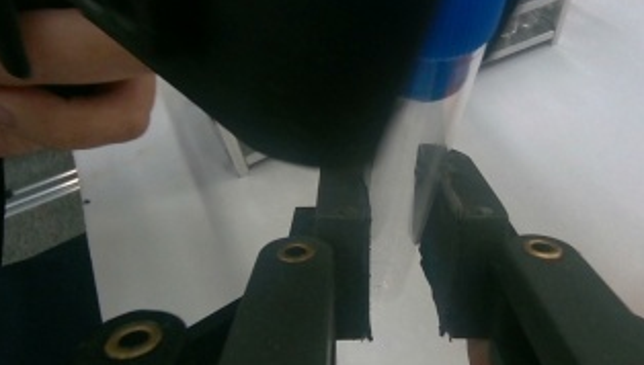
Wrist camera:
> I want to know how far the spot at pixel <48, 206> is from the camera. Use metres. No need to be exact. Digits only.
1.19
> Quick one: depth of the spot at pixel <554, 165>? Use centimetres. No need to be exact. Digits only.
24
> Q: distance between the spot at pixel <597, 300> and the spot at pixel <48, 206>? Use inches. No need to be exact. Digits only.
53
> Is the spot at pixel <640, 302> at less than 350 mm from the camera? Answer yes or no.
Yes
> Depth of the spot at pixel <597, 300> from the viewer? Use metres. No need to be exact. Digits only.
0.06
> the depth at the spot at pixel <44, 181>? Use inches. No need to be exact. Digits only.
49
